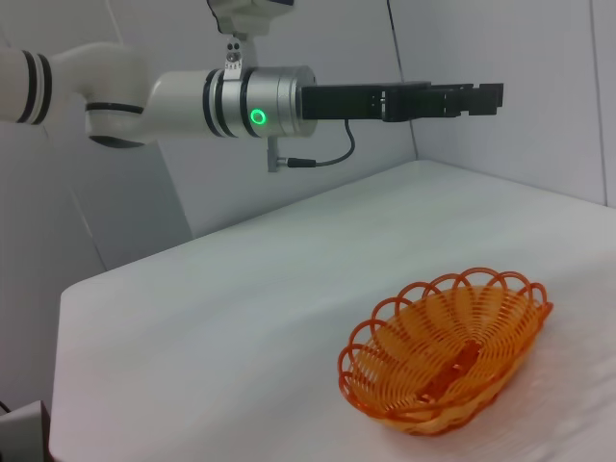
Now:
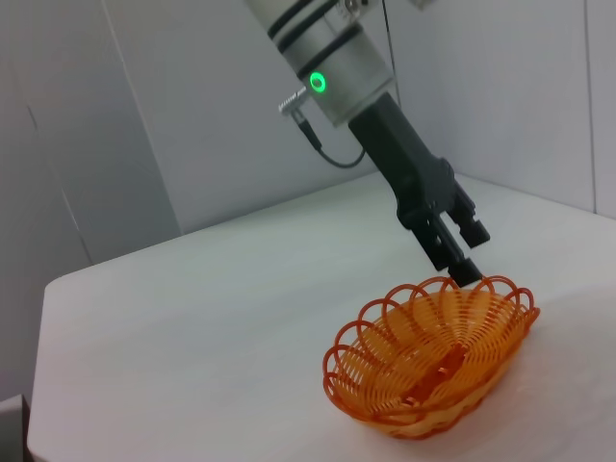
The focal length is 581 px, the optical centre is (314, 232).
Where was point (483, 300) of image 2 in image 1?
[496, 296]
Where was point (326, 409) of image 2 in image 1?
[343, 408]
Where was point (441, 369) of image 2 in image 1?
[455, 365]
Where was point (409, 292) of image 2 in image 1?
[421, 289]
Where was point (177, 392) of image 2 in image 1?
[195, 394]
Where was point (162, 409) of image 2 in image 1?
[180, 411]
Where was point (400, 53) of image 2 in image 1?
[406, 51]
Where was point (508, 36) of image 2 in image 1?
[514, 30]
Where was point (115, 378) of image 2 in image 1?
[134, 382]
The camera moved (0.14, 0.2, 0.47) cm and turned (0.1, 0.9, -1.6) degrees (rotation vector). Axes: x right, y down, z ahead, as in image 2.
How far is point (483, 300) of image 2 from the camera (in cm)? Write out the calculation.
Same point in image 1: (496, 296)
Lens distortion: small
With the camera's turn undone = (496, 296) rotated by (-0.1, -0.9, 1.6) degrees = (484, 302)
Disparity in y = 302 - 300 = 2 px, too small to triangulate
Estimated depth ~ 45.1 cm
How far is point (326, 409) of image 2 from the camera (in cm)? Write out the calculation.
Same point in image 1: (343, 408)
Lens distortion: small
With the camera's turn undone = (343, 408) rotated by (-0.1, -0.9, 1.6) degrees = (329, 410)
Disparity in x = 329 - 326 = 3 px, too small to triangulate
Estimated depth ~ 43.6 cm
